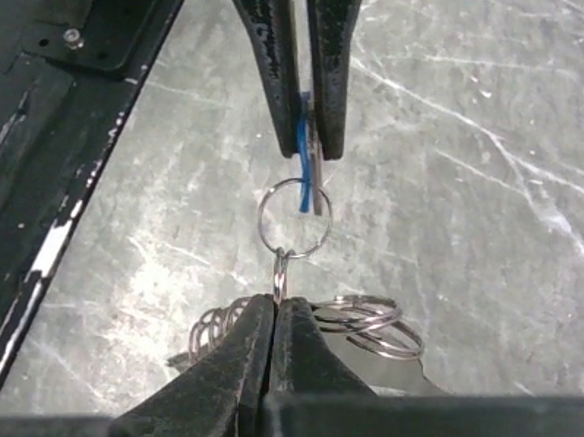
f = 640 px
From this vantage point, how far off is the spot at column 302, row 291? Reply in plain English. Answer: The depth is 33.9 centimeters.
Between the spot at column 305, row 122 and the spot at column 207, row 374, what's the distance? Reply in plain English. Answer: That's roughly 7.4 centimeters.
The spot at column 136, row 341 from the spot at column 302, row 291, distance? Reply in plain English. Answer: 8.9 centimeters
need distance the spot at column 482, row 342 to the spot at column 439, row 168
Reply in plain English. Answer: It comes to 10.6 centimeters.
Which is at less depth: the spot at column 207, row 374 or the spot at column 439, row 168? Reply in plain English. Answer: The spot at column 207, row 374 is nearer the lens.
